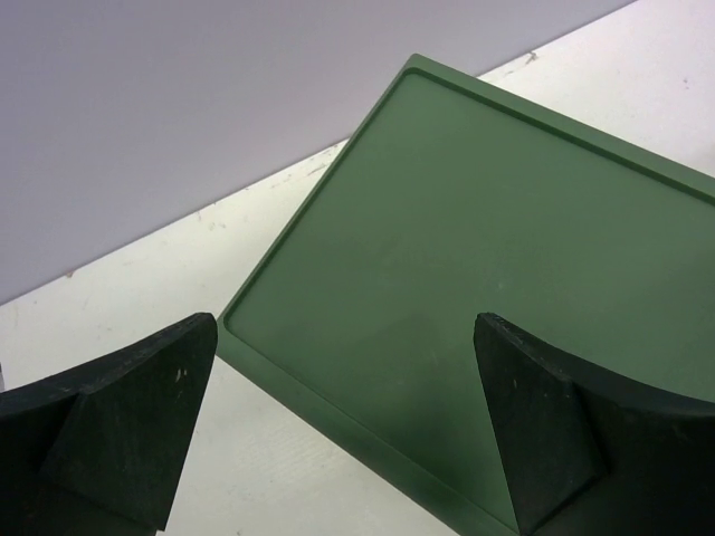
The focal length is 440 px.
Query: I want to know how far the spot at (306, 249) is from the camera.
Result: around 20.5 cm
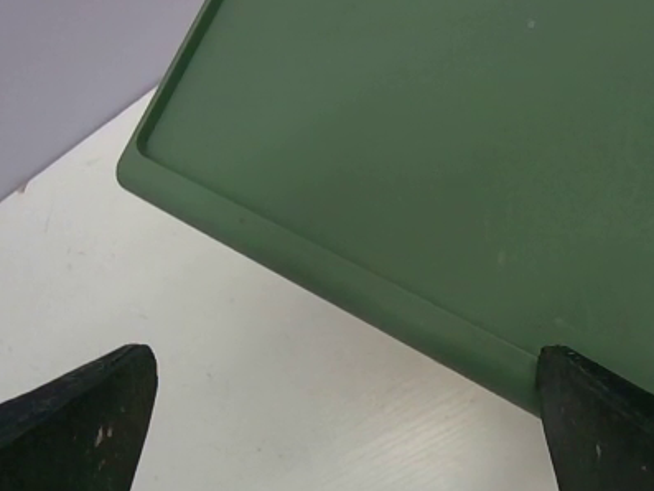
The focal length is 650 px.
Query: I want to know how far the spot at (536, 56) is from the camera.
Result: around 17.2 cm
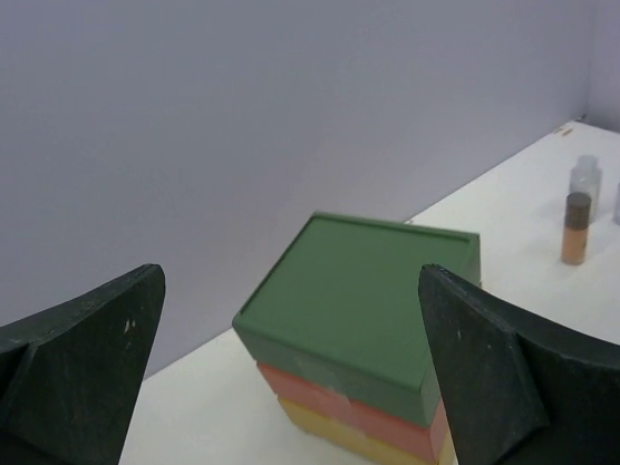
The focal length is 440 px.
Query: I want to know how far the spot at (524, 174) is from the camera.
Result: around 81.3 cm
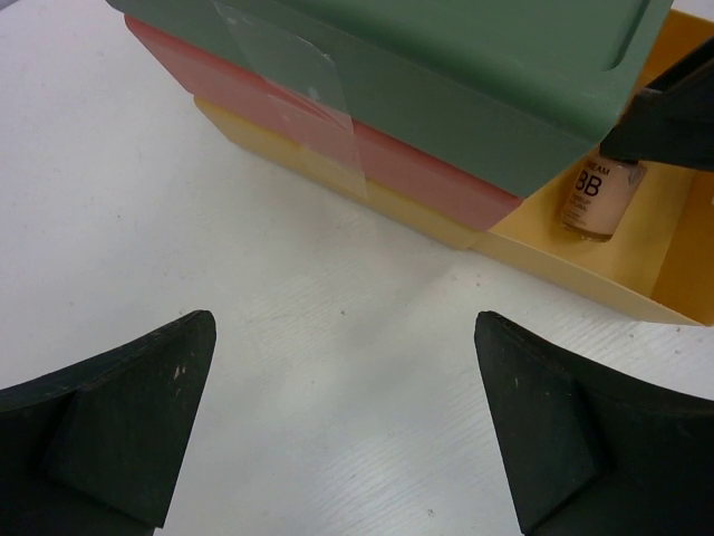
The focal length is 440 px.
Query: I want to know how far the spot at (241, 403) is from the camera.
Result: around 32.0 cm
